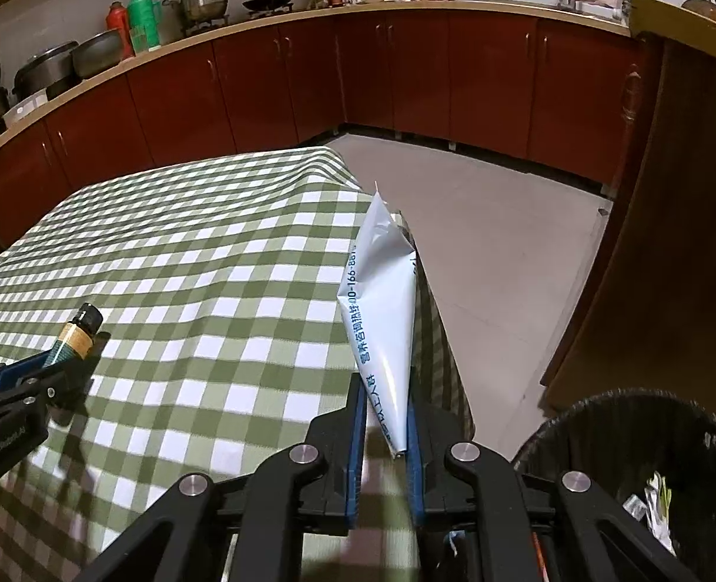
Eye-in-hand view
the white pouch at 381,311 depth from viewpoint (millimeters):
115
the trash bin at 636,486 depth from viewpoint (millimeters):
187
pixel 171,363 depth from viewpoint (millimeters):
175
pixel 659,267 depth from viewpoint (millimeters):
338
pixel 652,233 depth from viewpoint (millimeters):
323
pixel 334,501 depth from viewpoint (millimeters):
66
